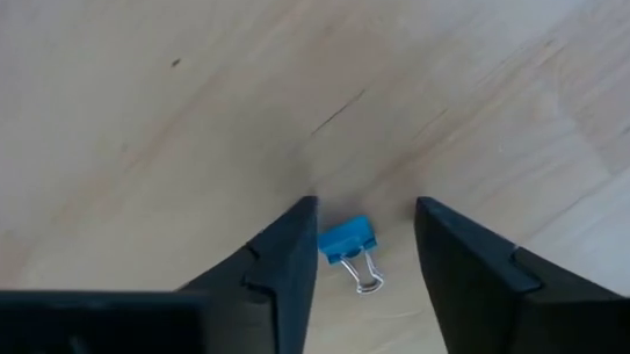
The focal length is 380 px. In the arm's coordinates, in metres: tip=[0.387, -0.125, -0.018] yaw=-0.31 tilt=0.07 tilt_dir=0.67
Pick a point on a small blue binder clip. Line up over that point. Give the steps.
Small blue binder clip: at (347, 240)
Where the gripper would land: (357, 215)
Error right in the image ≈ -0.004 m
Error up in the image ≈ 0.001 m
Image right, in the arm's axes = (cos(yaw), sin(yaw)) = (cos(-0.31), sin(-0.31)) = (0.952, -0.305)
Image up, in the arm's axes = (-sin(yaw), cos(yaw)) = (0.305, 0.952)
Move = error right · image right + error up · image up = -0.004 · (0.952, -0.305) + 0.001 · (0.305, 0.952) = (-0.004, 0.002) m
Goal = tip + move = (0.387, -0.125) + (-0.004, 0.002) = (0.383, -0.123) m
Length of the move = √((-0.004)² + 0.002²) = 0.004 m
Lined up to begin with (within 0.02 m)? 0.004 < 0.02, so yes
